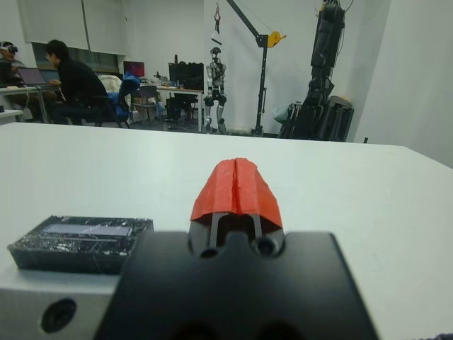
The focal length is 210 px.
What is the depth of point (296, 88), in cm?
297.3
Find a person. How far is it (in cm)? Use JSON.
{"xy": [70, 81], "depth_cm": 214.5}
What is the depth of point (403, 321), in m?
0.173
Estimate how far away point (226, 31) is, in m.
2.751
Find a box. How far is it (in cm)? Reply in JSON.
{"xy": [70, 253], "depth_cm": 18.1}
